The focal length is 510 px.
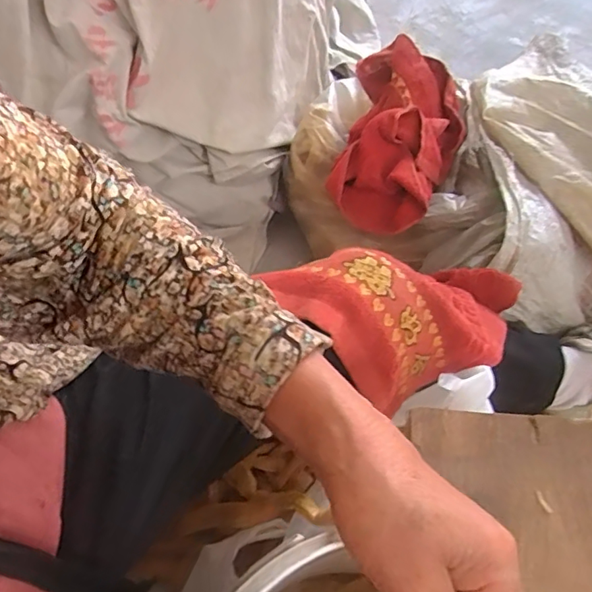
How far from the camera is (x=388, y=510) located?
0.215 meters

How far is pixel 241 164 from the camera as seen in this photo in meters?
0.735

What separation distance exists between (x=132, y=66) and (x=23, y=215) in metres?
0.462

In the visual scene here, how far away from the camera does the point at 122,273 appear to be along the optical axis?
28.6cm

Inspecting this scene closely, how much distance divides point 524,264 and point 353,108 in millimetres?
348

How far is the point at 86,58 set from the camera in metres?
0.615

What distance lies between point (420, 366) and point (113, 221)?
0.336 metres

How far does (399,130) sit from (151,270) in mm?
515

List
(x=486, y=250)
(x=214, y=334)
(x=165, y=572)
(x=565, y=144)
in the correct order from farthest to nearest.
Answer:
(x=565, y=144)
(x=486, y=250)
(x=165, y=572)
(x=214, y=334)

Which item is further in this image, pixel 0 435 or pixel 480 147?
pixel 480 147

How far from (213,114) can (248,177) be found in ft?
0.334

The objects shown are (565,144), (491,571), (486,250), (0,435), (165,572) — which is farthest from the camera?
(565,144)

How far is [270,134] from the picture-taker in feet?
2.433

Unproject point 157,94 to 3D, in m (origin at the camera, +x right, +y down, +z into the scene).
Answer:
(-0.178, -0.259, 0.660)

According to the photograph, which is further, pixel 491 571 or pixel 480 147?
pixel 480 147

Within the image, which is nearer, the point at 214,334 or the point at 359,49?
the point at 214,334

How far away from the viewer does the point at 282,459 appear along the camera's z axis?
60.0cm

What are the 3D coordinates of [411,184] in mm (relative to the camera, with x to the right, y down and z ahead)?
(151, -146, 673)

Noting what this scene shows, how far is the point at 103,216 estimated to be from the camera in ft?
0.924

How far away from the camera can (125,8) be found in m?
0.601

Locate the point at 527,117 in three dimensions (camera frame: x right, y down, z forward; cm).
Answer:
(32.8, -25.3, 72.7)

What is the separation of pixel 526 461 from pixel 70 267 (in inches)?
12.84

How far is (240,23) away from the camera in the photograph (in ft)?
2.200
